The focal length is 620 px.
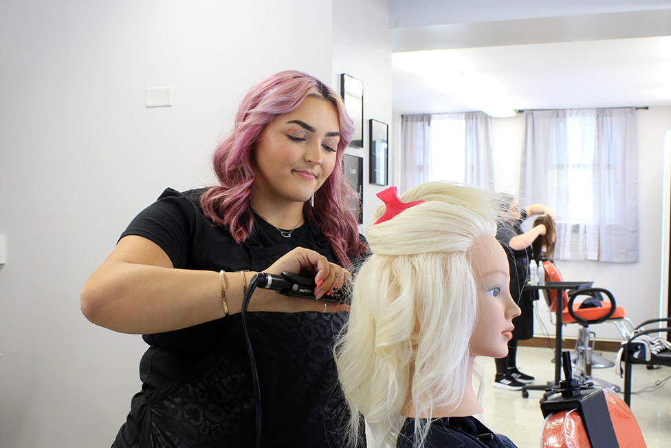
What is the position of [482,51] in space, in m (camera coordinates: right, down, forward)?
(1.21, -1.42, 5.17)

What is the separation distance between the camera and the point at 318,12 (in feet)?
7.38

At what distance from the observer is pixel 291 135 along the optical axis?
132 cm

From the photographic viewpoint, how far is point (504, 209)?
1.24m

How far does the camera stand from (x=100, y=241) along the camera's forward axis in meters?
2.51

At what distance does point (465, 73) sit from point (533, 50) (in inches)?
37.8

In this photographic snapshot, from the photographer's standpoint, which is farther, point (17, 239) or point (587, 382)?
point (17, 239)

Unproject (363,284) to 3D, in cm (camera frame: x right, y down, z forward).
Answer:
(5, 11, 111)

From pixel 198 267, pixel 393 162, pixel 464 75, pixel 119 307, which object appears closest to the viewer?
pixel 119 307

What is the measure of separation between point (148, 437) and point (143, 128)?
4.98 ft

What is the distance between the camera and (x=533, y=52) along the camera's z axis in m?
5.22

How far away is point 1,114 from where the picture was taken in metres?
2.62

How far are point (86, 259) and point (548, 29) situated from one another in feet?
7.93

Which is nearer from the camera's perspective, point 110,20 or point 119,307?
point 119,307

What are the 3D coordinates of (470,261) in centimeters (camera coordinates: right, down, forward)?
(24, 7, 110)

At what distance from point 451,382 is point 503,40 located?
262 centimetres

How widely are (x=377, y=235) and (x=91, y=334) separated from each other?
1833mm

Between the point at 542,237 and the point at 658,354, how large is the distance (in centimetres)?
124

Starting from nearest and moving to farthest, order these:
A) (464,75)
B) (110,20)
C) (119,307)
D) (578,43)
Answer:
(119,307) < (110,20) < (578,43) < (464,75)

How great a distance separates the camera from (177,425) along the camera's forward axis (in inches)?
48.7

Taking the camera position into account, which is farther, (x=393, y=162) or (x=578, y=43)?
(x=393, y=162)

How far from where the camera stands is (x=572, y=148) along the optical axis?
779 cm

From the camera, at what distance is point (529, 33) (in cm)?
316
